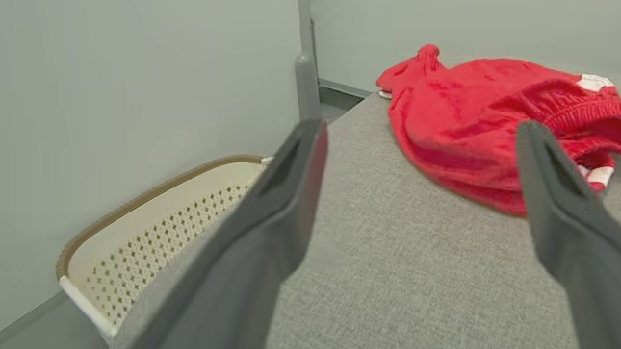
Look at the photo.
**Does pixel (256, 281) appear deeper in the image than pixel (30, 341)? True or false?**
False.

**Work out how much farther pixel (358, 88) lies from the camera than pixel (535, 169) does.**
Approx. 991 millimetres.

**What distance is there between pixel (382, 207) and pixel (30, 341)?**
Approx. 616 millimetres.

**Between pixel (382, 207) and pixel (561, 207), which is nearer the lens?**
Pixel (561, 207).

**What's the range from the camera to pixel (560, 177)?**
Approx. 82 millimetres.

